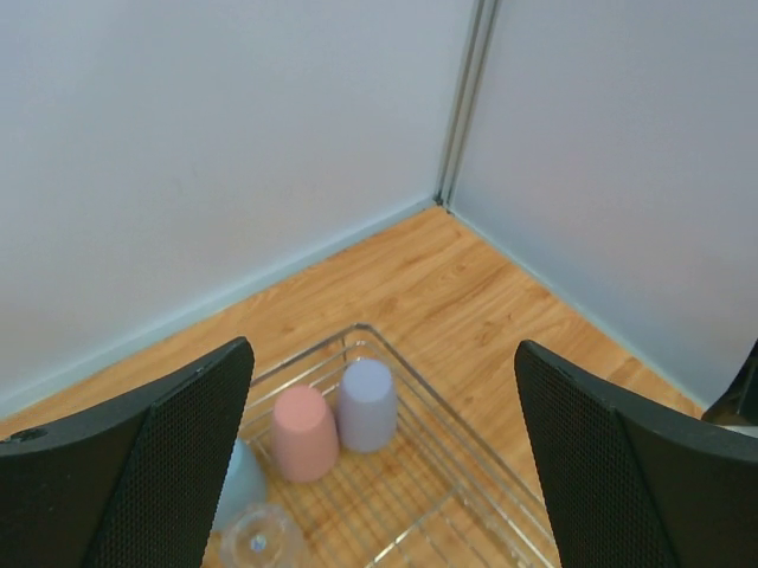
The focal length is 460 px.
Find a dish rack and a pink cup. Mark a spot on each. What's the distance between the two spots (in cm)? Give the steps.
Dish rack: at (435, 499), depth ≈ 54.2 cm
Pink cup: at (303, 428), depth ≈ 44.9 cm
Gap in the image plane ≈ 17.8 cm
Depth gap = 54.2 - 44.9 = 9.3 cm
Distance = √(gap in the image plane² + depth gap²) = √(17.8² + 9.3²) = 20.1 cm
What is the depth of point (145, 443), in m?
0.084
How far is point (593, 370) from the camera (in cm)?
68.6
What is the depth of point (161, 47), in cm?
45.1
